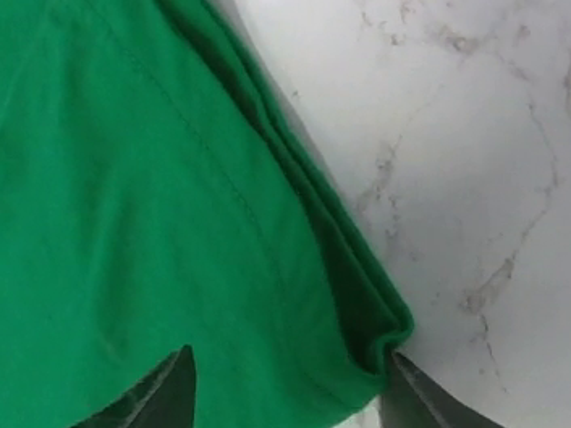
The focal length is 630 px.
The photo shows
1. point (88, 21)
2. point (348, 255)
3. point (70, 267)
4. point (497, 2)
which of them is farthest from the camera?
point (70, 267)

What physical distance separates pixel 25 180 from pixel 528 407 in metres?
0.159

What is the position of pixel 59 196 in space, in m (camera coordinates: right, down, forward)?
(-0.068, -0.005, 0.193)

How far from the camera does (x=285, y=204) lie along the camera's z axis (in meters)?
0.153

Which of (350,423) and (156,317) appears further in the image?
(156,317)

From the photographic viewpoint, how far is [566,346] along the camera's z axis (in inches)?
5.00

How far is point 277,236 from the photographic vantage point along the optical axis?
6.16 inches

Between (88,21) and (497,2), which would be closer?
(497,2)

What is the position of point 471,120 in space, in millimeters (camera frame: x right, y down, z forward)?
(38, -19, 130)

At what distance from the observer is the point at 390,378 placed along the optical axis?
132 mm

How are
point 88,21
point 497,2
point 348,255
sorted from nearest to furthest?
point 497,2 < point 348,255 < point 88,21

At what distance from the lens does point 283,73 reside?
0.151 metres

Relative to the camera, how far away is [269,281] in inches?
6.29

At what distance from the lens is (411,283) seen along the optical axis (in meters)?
0.142

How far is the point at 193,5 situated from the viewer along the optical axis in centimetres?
15.8

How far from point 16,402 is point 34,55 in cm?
12.2

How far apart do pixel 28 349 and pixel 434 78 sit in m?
0.162

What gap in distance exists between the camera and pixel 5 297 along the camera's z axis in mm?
216

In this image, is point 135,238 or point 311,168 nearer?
point 311,168

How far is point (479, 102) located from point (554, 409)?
6.6 centimetres

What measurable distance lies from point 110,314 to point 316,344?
2.80 inches

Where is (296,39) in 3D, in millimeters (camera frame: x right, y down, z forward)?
(3, -39, 148)

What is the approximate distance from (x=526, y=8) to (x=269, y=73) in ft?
0.191
